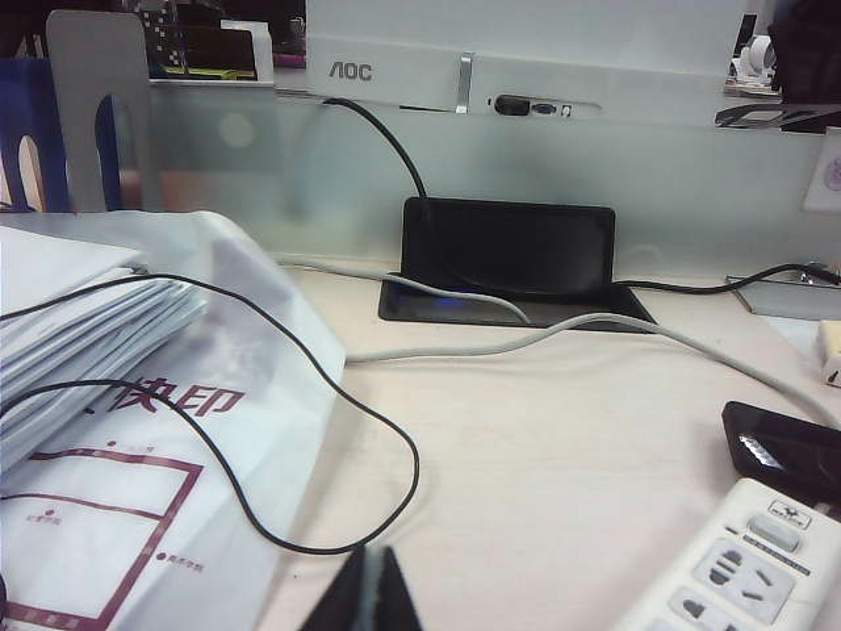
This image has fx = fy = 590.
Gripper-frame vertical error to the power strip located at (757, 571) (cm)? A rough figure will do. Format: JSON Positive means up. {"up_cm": -15}
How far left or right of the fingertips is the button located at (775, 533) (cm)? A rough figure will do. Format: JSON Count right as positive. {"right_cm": 17}
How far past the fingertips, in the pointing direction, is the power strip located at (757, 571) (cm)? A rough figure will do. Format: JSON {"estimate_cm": 12}
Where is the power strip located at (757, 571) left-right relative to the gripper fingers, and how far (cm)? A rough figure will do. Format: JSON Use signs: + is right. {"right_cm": 15}
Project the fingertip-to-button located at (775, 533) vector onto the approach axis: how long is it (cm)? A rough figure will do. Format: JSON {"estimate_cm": 14}
